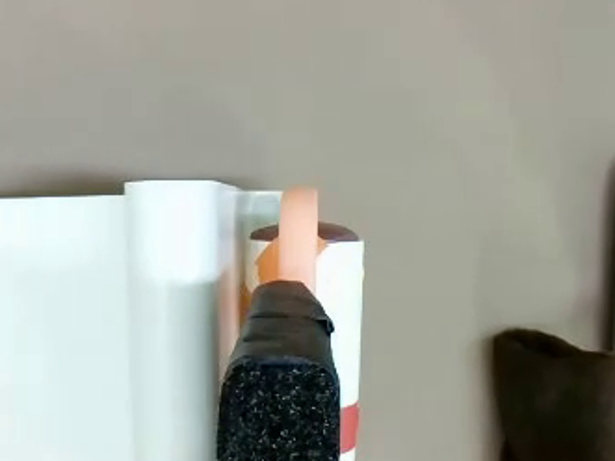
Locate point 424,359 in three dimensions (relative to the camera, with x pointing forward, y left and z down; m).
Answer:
(0.352, -0.063, 0.068)

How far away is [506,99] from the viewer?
386mm

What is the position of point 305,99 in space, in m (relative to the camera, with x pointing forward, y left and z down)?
(0.302, 0.000, -0.059)

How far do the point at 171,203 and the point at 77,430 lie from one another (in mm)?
82

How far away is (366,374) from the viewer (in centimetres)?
32.8

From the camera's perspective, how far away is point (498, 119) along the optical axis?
1.254 feet

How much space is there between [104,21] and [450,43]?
0.630ft

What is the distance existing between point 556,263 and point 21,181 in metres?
0.330

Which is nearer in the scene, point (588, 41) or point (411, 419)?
point (411, 419)

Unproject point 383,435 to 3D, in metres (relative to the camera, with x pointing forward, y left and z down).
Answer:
(0.337, -0.041, 0.105)

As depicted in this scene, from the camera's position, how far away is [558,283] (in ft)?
1.391

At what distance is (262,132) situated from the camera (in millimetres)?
289

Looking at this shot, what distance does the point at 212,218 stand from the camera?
0.576ft

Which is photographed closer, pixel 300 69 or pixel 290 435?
pixel 290 435

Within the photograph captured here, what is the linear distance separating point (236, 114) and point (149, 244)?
122 millimetres

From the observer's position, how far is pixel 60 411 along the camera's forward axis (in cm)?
19.7

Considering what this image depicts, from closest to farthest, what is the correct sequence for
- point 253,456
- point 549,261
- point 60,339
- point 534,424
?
point 253,456, point 60,339, point 534,424, point 549,261

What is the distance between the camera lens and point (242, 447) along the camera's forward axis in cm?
10.6

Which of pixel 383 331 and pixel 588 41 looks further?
pixel 588 41

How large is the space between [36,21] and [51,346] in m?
0.122

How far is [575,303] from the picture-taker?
0.437 m

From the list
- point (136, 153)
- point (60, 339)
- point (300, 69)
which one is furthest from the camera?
point (300, 69)

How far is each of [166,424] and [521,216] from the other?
0.285 meters
